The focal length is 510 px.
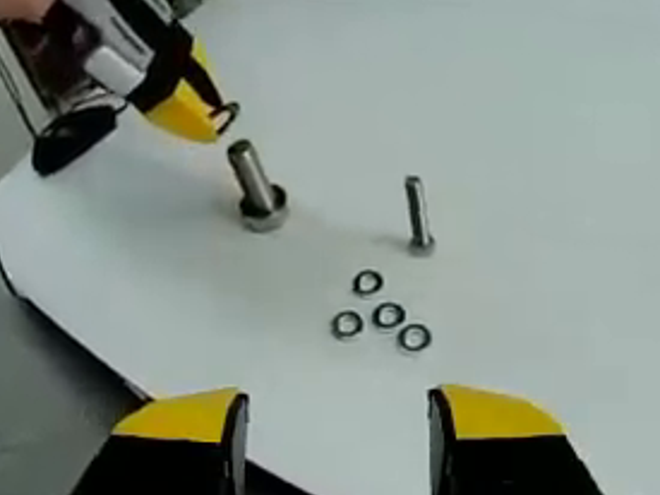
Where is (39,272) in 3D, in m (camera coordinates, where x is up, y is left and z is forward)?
(-0.030, 0.253, 0.395)

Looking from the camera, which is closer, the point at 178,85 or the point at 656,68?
the point at 178,85

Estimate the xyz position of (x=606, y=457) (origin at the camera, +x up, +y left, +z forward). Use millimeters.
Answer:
(-112, -138, 215)

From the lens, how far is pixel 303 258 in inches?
13.54

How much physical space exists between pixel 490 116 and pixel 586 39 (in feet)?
0.536

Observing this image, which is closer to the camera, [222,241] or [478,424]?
[478,424]

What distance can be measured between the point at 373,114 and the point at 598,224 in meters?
0.214

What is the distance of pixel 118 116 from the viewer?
53.3 centimetres

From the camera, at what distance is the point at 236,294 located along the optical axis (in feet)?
1.105

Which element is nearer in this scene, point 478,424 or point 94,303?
point 478,424

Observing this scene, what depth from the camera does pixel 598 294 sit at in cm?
27.2

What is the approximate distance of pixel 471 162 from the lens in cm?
36.4

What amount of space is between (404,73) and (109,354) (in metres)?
0.355

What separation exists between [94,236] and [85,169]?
11.2 cm

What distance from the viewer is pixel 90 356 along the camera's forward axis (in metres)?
0.338

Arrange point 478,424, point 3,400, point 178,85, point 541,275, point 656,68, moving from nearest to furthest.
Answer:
point 478,424 → point 178,85 → point 541,275 → point 3,400 → point 656,68

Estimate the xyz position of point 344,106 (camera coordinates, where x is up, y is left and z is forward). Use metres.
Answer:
(0.125, -0.013, 0.442)

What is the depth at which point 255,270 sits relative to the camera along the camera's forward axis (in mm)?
347

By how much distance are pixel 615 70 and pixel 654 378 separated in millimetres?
296

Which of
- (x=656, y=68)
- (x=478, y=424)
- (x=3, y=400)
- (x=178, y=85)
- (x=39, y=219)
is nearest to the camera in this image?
(x=478, y=424)

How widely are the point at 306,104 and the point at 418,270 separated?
218mm

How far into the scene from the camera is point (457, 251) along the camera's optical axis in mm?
318

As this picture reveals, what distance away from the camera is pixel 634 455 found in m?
0.210
